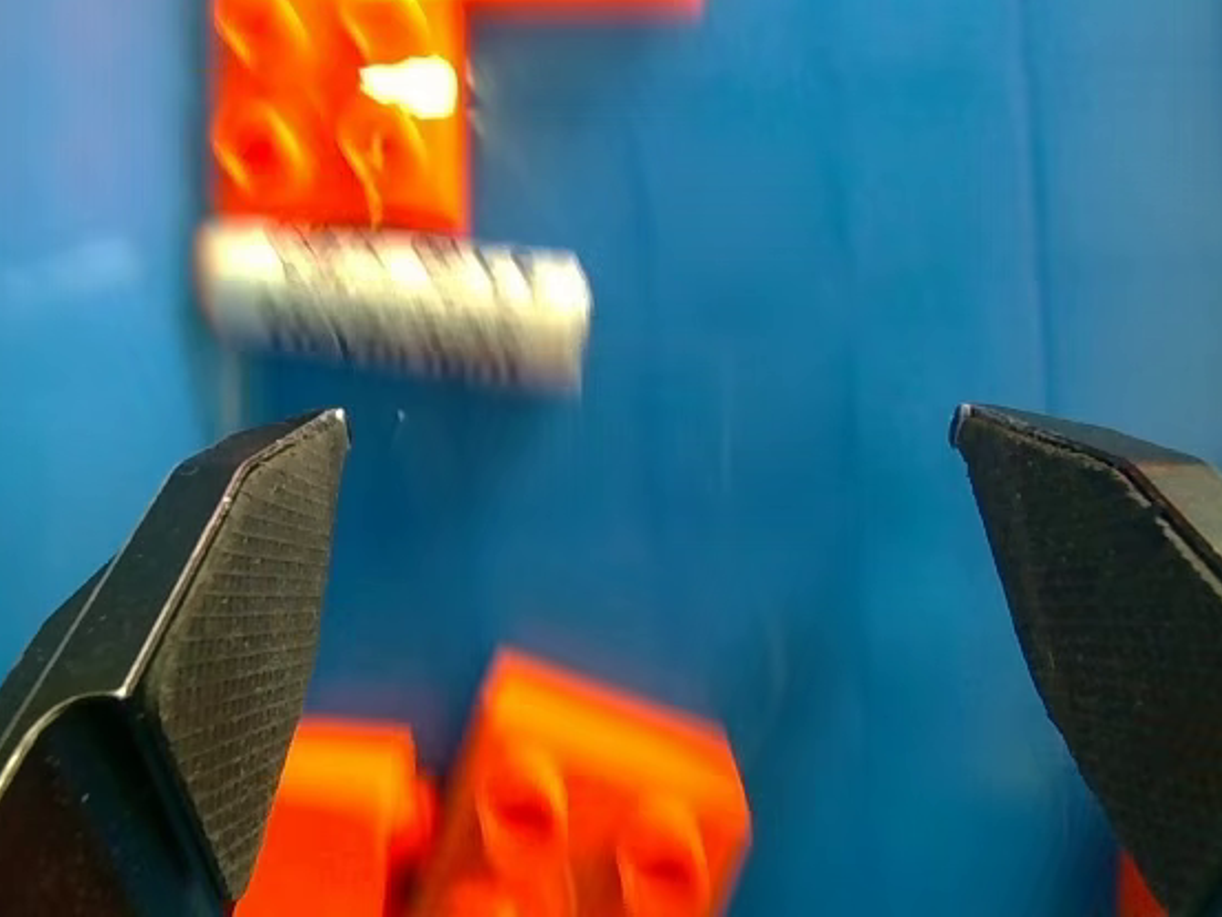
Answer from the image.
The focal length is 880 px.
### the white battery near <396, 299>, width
Something like 0.7 in.

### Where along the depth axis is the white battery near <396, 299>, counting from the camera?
The white battery near <396, 299> sits about 4.3 in away.

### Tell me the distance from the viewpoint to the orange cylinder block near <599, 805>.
3.8 in or so.

